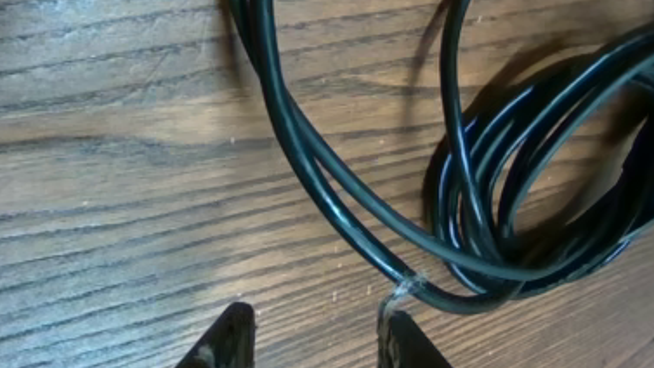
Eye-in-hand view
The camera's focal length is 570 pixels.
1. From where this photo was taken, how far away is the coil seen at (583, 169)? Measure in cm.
22.1 cm
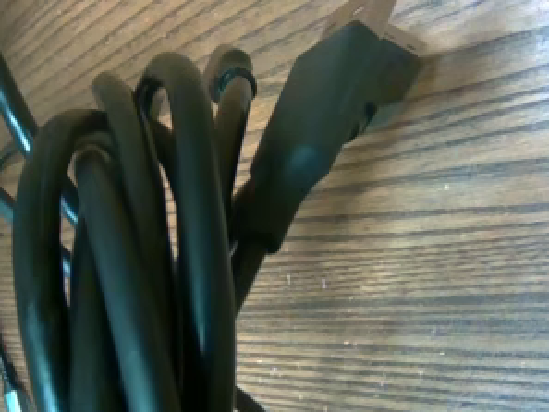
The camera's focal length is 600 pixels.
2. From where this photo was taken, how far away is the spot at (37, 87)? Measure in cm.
25.7 cm
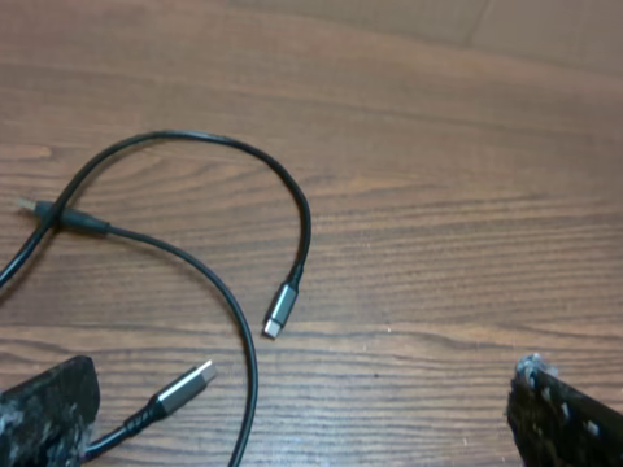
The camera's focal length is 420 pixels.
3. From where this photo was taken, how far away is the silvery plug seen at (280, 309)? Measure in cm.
22.0 cm
